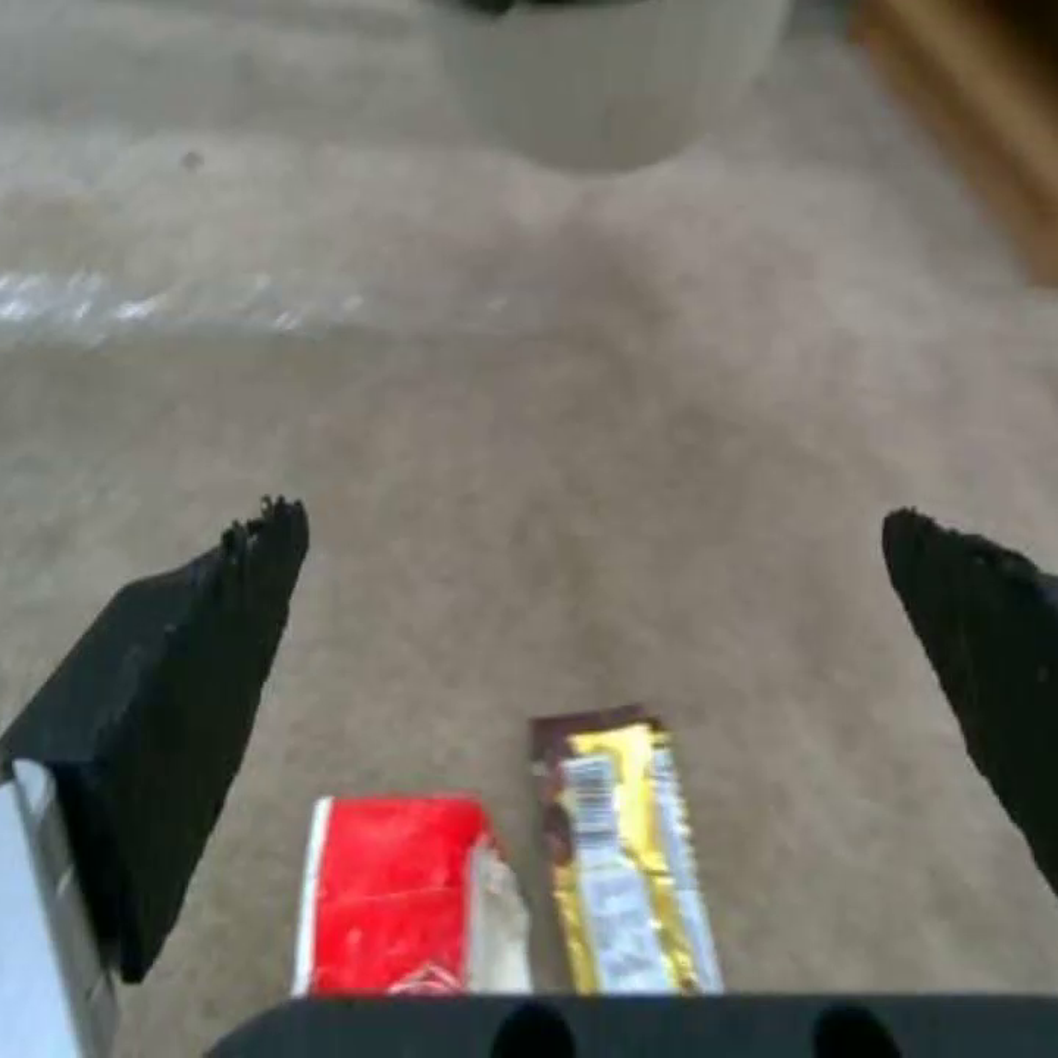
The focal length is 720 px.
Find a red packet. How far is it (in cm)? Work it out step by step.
Position in the image: (410, 901)
Edge pixels: (303, 895), (519, 895)
Apparent size = 519 - 303 = 216 px
True size ≈ 9.0 cm
Depth = focal length * true size / apparent size = 720 * 9.0 / 216 = 30.0 cm
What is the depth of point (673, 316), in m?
0.573
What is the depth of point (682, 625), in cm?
42.5
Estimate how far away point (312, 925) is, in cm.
28.6
